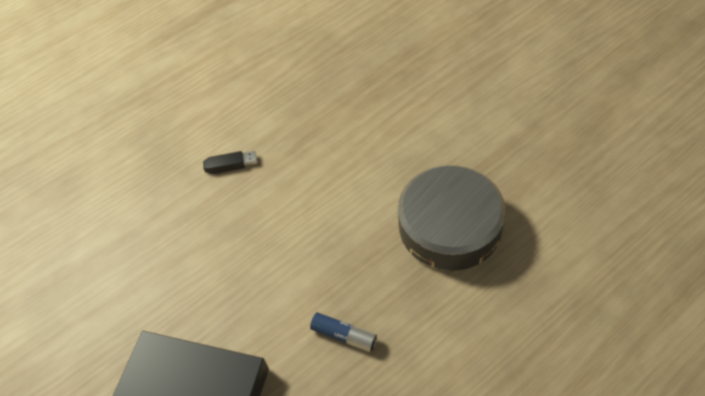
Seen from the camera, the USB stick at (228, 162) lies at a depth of 0.61 m.
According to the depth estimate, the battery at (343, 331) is 0.50 m from the camera.
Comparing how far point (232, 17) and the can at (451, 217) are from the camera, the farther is point (232, 17).
